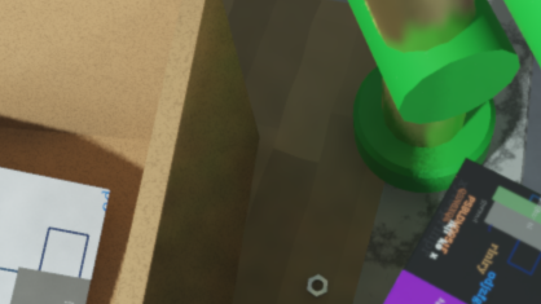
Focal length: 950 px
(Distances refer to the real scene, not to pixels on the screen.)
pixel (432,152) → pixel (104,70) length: 22 cm.
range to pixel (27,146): 71 cm.
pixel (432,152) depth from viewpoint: 64 cm.
